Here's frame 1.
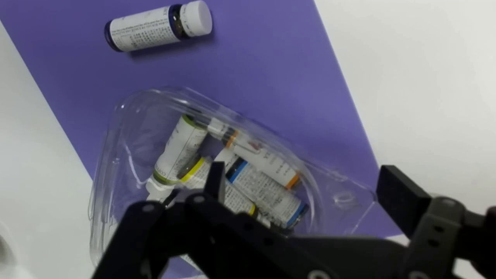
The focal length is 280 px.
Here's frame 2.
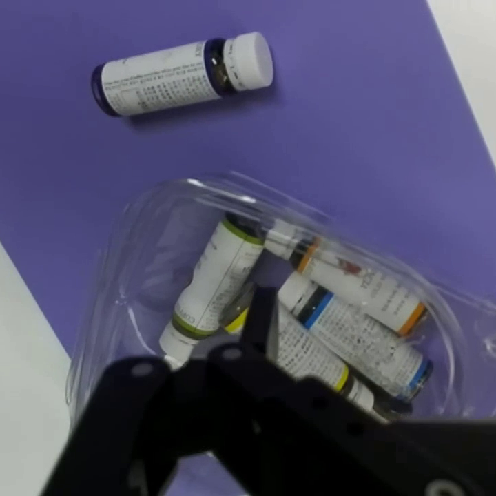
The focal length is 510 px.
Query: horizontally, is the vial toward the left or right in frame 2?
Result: Right.
